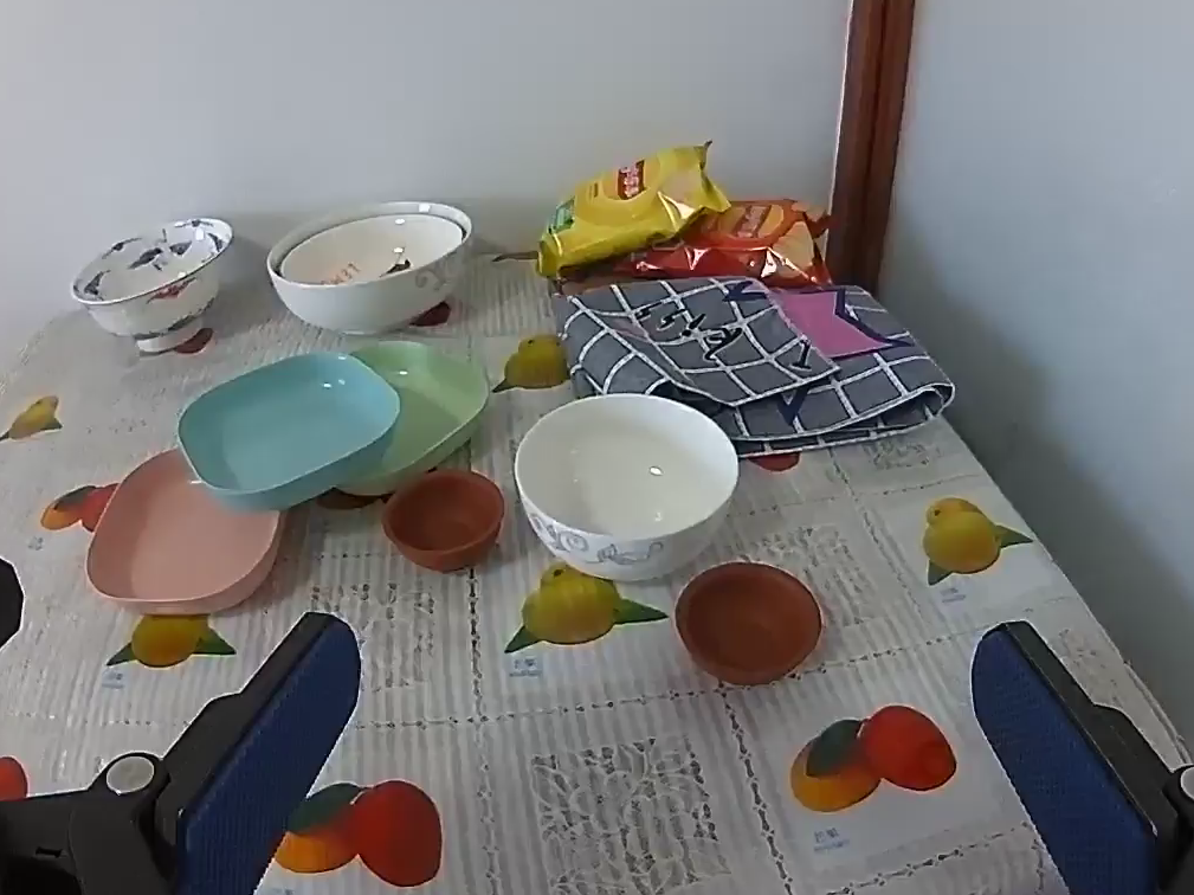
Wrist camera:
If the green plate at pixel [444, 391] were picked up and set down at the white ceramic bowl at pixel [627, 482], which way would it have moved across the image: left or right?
right
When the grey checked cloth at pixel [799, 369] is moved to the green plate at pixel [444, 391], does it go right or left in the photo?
left
